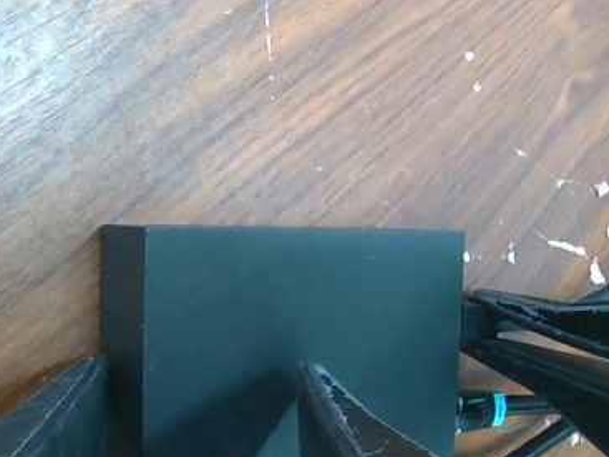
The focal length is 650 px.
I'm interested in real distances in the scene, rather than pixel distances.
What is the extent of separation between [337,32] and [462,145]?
0.063 meters

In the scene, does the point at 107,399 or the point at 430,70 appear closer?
the point at 107,399

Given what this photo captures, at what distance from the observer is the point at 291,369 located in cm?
15.4

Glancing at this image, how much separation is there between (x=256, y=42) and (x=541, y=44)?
128mm

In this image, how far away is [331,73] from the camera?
19.0 centimetres

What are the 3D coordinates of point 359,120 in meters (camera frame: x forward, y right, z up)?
(0.198, 0.016, 0.032)

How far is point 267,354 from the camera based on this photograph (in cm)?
14.9

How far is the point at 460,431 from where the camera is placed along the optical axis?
0.209 metres

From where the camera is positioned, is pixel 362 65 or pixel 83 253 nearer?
pixel 83 253

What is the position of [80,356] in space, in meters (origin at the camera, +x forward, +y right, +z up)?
(0.146, -0.053, -0.030)

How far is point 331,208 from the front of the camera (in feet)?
0.629

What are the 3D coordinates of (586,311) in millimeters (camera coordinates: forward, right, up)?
(181, 76, -23)

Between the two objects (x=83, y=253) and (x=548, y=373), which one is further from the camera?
(x=548, y=373)

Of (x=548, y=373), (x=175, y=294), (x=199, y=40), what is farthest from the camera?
(x=548, y=373)

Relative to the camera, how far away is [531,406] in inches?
9.19

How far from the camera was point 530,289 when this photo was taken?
254 mm

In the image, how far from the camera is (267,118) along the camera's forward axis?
177 mm

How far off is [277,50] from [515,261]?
0.125m

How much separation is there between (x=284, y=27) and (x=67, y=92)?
65 mm

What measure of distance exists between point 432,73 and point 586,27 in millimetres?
93

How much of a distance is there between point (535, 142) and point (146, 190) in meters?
0.158

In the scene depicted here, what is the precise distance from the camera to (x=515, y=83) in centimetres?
24.3

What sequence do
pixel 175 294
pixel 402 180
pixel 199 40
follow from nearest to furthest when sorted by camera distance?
1. pixel 175 294
2. pixel 199 40
3. pixel 402 180
